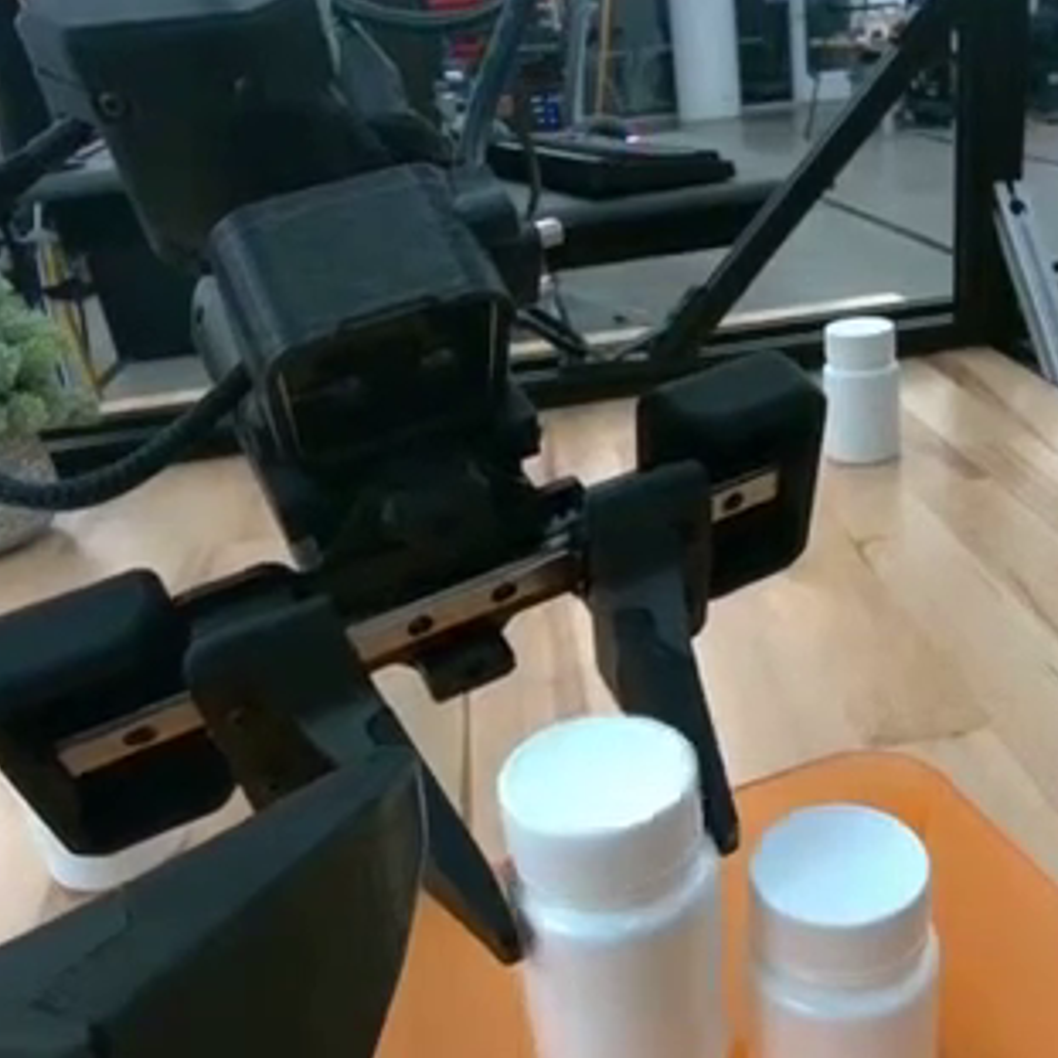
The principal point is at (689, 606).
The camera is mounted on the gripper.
Input: Where in 3D space is the bottle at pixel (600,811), relative to the camera? Use the camera axes x right, y up, z forward and give the answer in centimeters.
Output: (-1.5, -3.5, 18.9)
